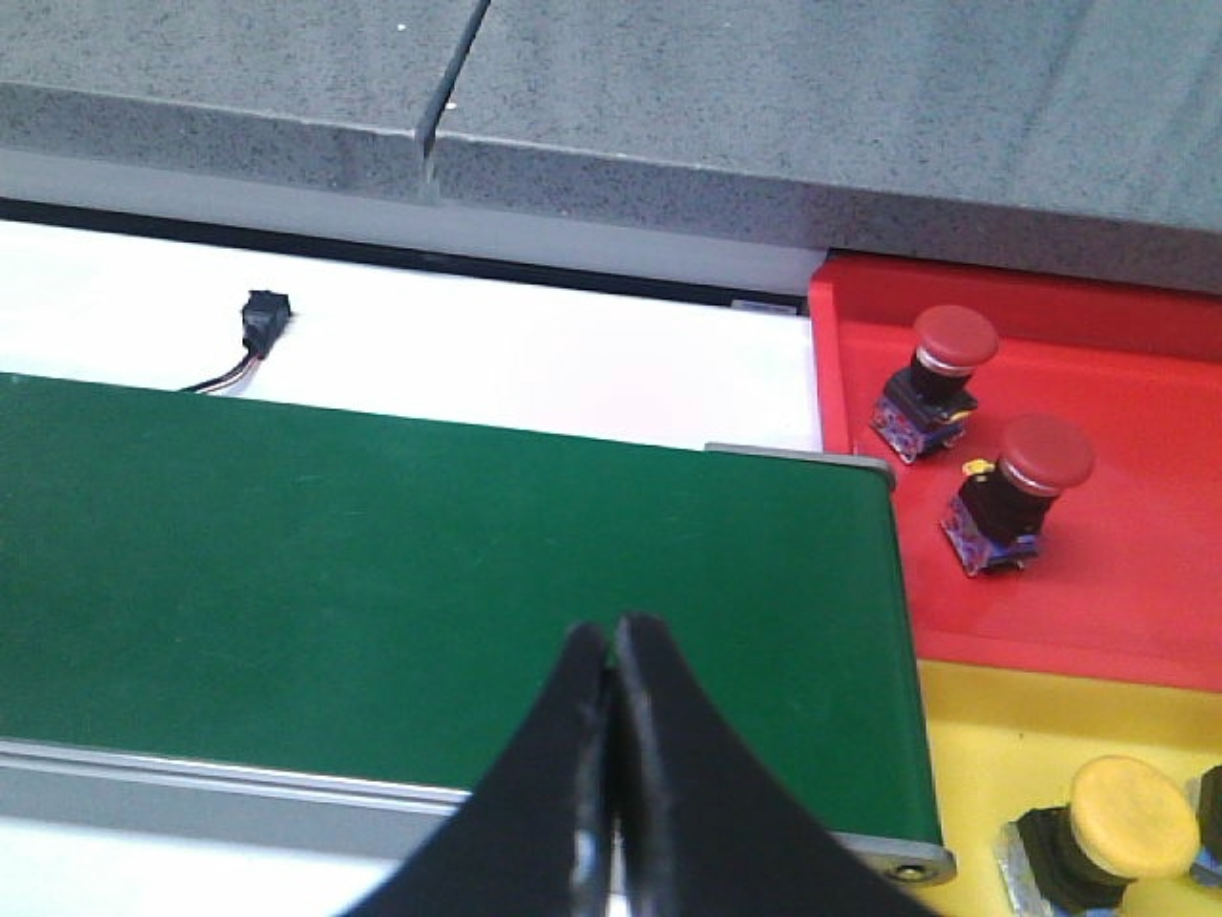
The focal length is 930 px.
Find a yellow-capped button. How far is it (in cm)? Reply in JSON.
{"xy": [1131, 816], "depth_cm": 29.0}
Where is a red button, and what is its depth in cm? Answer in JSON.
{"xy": [957, 335], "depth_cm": 43.1}
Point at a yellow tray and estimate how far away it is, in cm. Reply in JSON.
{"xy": [1012, 734], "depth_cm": 38.4}
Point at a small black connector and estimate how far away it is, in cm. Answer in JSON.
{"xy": [264, 314], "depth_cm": 50.6}
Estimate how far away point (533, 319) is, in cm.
53.9
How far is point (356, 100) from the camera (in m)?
0.498
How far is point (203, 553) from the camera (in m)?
0.339
